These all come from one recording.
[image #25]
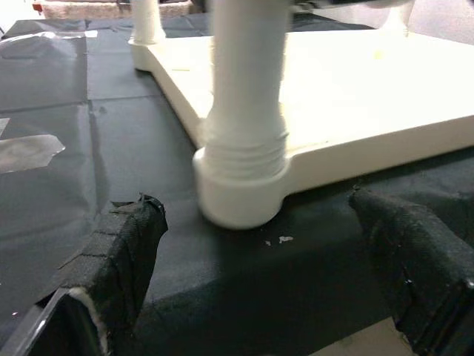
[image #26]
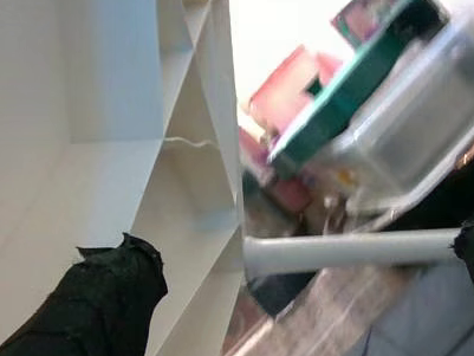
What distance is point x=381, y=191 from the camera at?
34.4 inches.

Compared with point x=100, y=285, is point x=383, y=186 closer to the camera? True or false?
False.

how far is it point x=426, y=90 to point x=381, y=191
7.8 inches.

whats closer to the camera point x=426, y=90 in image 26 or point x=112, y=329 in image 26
Point x=112, y=329 in image 26.

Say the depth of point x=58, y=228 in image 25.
7.1 inches.

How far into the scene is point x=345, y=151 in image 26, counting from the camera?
32.6 inches.

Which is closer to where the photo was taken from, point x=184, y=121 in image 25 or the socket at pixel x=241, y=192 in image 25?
The socket at pixel x=241, y=192 in image 25.

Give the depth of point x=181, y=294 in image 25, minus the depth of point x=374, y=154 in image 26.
-25.2 inches.

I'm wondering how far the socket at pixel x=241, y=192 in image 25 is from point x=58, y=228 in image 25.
4.5 inches.

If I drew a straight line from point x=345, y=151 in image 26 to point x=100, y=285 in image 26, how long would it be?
30.9 inches.

